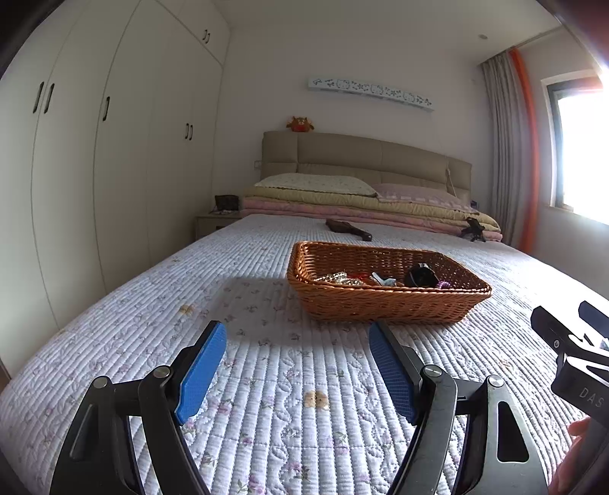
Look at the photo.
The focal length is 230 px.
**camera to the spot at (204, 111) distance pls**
Its depth is about 1.55 m.

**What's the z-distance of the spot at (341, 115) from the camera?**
Roughly 1.72 m from the viewpoint.

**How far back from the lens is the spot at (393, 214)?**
Depth: 1.24 m.

